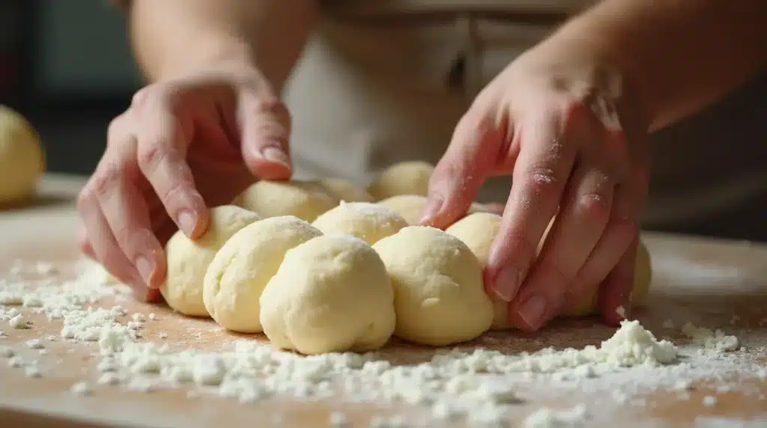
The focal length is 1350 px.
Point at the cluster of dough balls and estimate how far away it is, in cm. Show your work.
Location: (341, 266)
Edge pixels: (168, 262), (647, 273)
Size in the image = sqrt((647 - 168)**2 + (273 - 262)**2) = 479 px
True size ~ 26.0 cm
Distance = focal length * true size / size in the image = 1350 * 26.0 / 479 = 73.3 cm
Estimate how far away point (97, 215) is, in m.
0.820
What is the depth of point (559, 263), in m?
0.743
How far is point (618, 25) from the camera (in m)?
0.839
